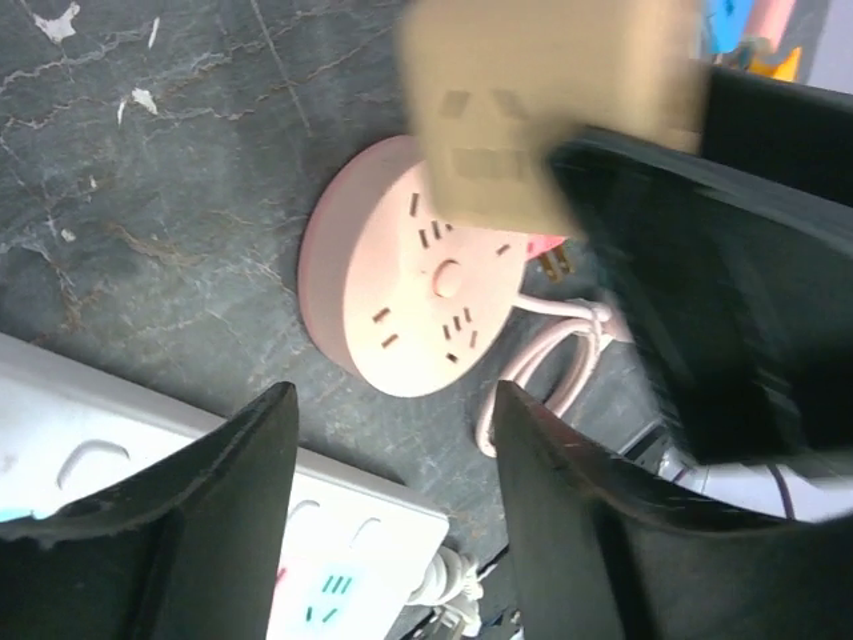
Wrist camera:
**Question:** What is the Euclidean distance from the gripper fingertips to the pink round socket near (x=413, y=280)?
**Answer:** ~7 centimeters.

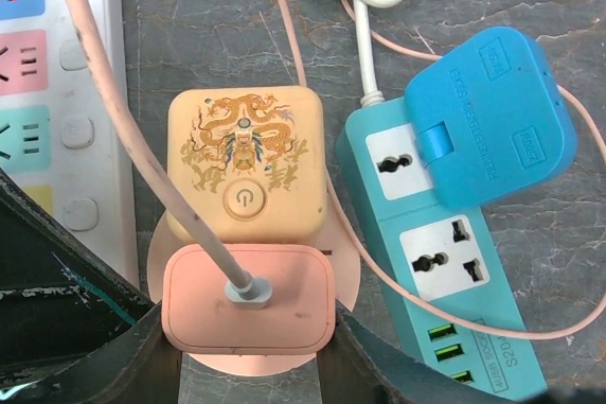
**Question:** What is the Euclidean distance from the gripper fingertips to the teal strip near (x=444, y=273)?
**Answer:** ~11 centimeters.

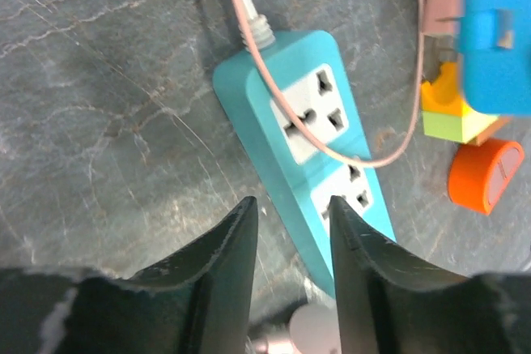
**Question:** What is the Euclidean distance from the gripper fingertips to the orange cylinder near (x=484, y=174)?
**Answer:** ~18 centimeters.

